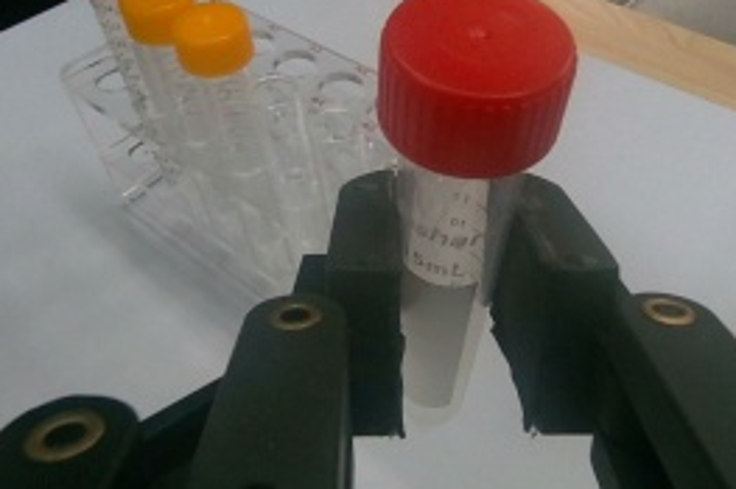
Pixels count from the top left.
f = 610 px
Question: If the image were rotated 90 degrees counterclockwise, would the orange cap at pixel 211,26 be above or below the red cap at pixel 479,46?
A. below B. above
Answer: A

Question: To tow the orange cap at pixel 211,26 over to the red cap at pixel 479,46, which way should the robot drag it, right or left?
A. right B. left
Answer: A

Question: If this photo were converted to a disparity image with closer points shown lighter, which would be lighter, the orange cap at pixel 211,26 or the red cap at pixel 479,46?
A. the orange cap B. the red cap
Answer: B

